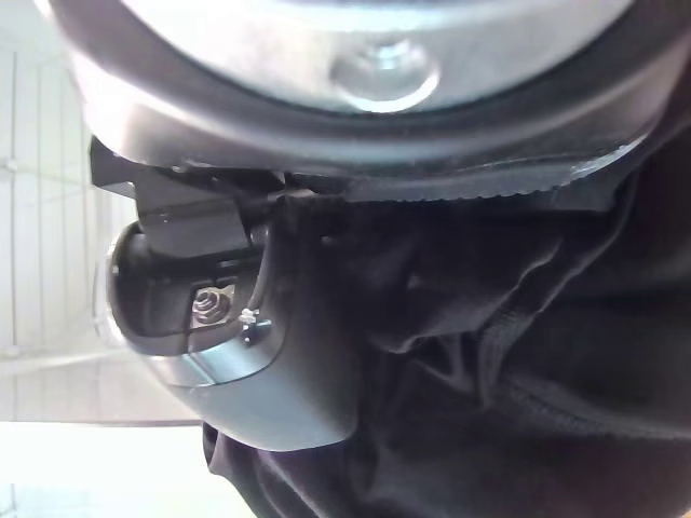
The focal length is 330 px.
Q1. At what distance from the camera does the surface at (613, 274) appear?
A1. approximately 3.5 in

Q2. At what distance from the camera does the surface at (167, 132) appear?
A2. approximately 2.0 in

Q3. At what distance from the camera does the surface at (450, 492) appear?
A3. approximately 4.0 in

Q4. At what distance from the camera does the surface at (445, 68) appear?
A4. approximately 1.8 in

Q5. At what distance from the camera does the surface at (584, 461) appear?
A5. approximately 3.8 in

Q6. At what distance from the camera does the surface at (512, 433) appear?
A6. approximately 4.0 in

